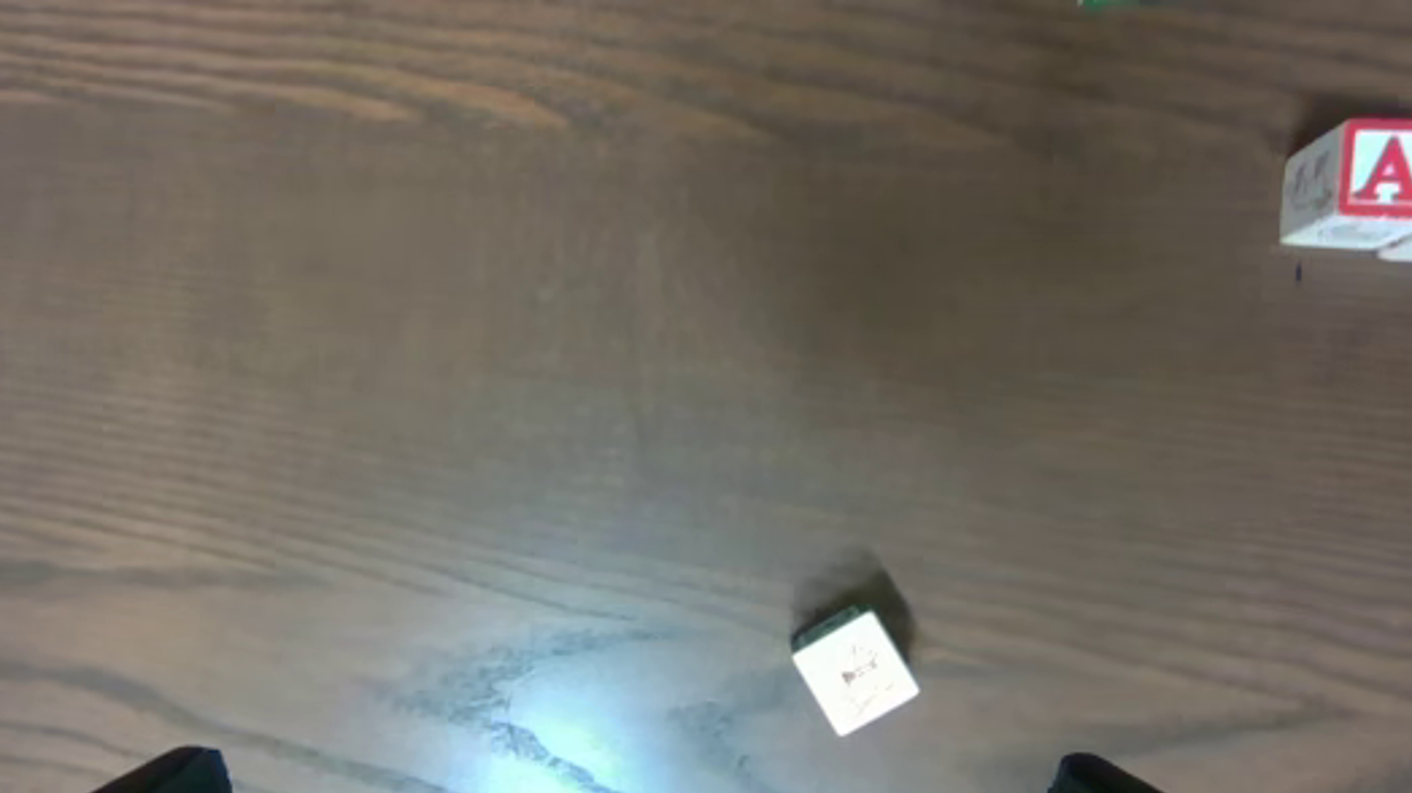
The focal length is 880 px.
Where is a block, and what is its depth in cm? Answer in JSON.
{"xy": [1367, 176], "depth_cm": 26.2}
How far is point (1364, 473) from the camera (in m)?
0.288
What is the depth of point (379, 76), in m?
0.340
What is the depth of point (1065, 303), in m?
0.303
